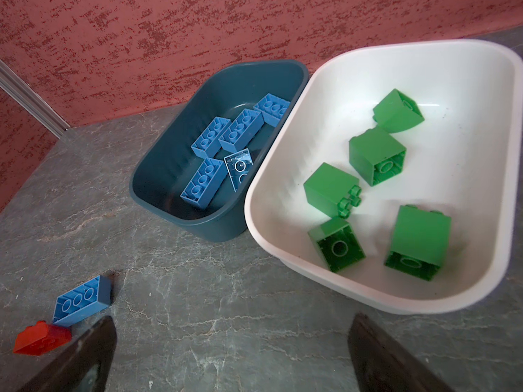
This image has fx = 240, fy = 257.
If the robot picked up the white tub located at (463, 78), which way would it have to carry it in the image to reach the green lego located at (416, 257), down or up?
Options: down | up
=> down
Considering only horizontal position, should the white tub located at (463, 78) be moved right or left to be centred in the frame?
Options: left | right
=> left
